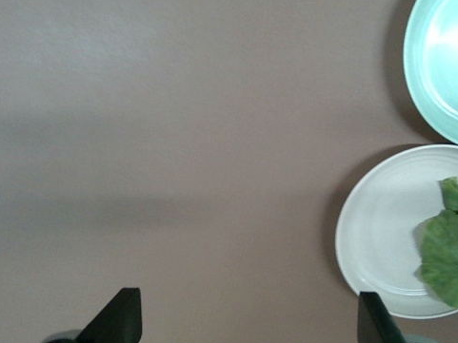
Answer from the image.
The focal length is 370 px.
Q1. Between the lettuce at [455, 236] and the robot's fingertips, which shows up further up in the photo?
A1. The lettuce at [455, 236] is further up in the photo.

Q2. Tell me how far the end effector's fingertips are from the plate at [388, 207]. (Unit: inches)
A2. The fingertips are 10.7 in from the plate at [388, 207].

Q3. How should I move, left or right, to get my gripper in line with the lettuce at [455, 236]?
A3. Should be right.

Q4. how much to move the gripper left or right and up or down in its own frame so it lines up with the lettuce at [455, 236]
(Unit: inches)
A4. The alignment correction needed for the lettuce at [455, 236] in the gripper frame is 8.0 in right and 1.1 in down.

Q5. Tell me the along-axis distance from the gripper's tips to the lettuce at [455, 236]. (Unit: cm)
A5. Around 22.2 cm forward.

